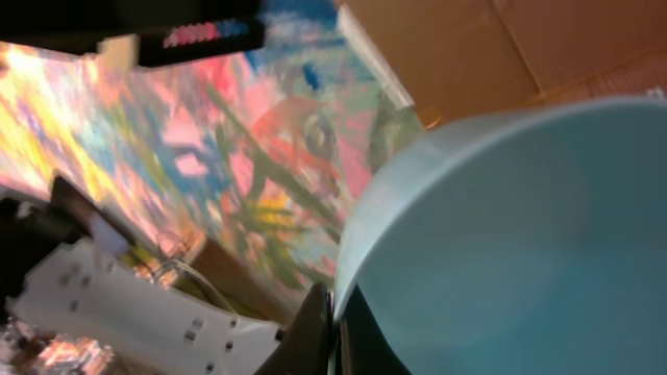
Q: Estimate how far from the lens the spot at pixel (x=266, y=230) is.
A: 1239 millimeters
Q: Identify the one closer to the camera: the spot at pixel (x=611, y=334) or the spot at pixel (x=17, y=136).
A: the spot at pixel (x=611, y=334)
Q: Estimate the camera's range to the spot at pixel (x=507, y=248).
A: 140 millimeters
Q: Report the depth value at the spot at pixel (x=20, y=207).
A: 279 millimeters
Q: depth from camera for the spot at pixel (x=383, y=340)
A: 63 millimeters
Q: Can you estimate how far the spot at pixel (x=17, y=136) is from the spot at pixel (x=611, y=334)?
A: 2069 millimeters
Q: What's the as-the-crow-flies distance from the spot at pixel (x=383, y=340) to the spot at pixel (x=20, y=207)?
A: 344 millimeters
